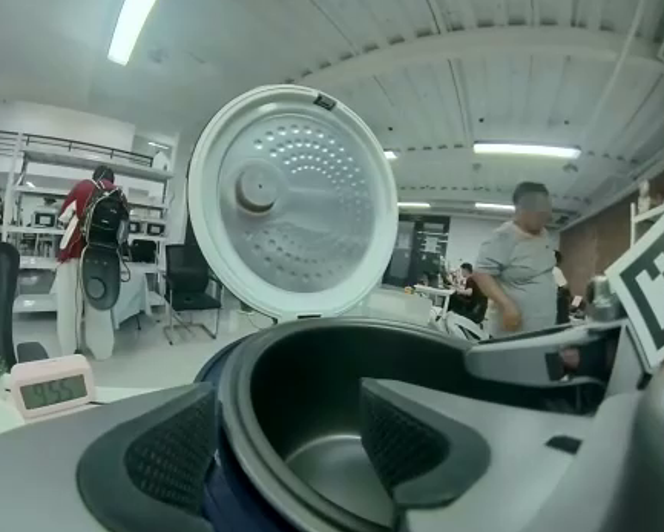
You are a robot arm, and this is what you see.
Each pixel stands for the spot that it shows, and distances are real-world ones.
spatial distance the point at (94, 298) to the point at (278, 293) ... 6 feet.
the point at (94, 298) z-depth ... 3 feet.
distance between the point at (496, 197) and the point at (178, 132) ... 19 feet.
